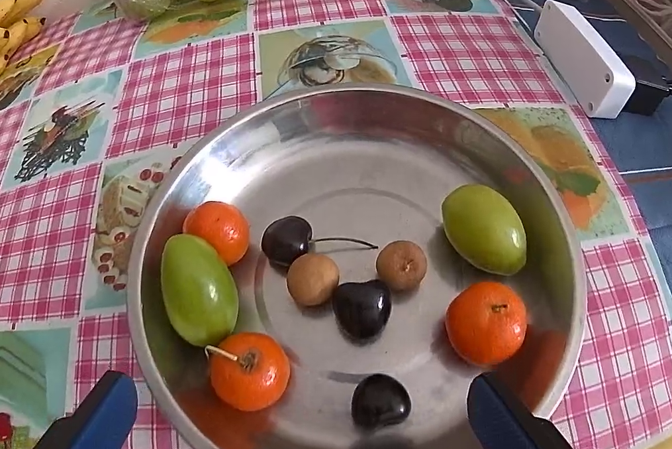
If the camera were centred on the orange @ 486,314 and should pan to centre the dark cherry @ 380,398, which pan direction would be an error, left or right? right
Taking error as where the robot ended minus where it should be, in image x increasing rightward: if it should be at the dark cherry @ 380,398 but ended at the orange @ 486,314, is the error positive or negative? positive
